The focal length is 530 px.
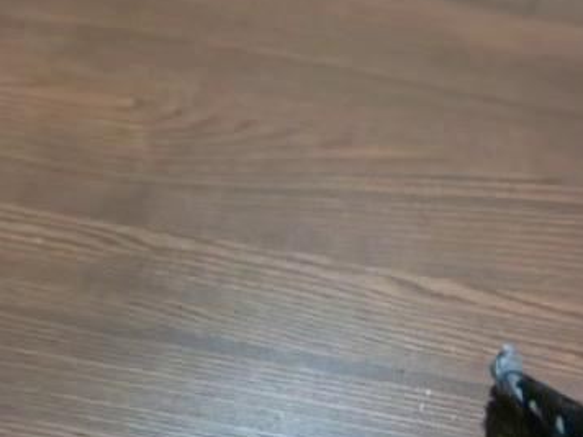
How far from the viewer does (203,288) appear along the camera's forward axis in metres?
0.352

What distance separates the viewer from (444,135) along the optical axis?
0.487 metres

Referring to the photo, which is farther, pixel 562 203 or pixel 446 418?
pixel 562 203

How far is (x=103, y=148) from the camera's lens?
0.396 metres

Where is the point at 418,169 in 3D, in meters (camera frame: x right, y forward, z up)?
(0.104, 0.456, 0.041)

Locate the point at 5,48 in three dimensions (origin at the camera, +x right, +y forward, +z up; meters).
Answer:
(-0.246, 0.430, 0.147)

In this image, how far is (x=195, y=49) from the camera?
0.480 m

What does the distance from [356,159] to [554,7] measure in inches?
14.42

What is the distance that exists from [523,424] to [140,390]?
10.29 inches

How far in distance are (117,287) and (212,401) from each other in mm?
95

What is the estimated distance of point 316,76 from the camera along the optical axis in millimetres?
494

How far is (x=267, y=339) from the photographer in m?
0.343

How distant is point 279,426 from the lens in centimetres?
31.6

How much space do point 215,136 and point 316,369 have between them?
199 mm

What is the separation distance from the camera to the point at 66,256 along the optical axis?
34.1 cm

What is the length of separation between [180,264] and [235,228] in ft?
0.161

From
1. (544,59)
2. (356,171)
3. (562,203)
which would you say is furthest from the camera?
(544,59)

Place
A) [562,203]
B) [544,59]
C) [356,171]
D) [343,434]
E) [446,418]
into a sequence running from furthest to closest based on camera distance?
1. [544,59]
2. [562,203]
3. [356,171]
4. [446,418]
5. [343,434]

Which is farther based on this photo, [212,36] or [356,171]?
[212,36]

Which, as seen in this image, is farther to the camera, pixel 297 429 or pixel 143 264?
pixel 143 264

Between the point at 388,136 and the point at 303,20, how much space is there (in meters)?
0.163

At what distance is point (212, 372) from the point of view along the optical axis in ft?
1.062

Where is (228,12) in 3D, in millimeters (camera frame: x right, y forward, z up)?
(-63, 521, 206)
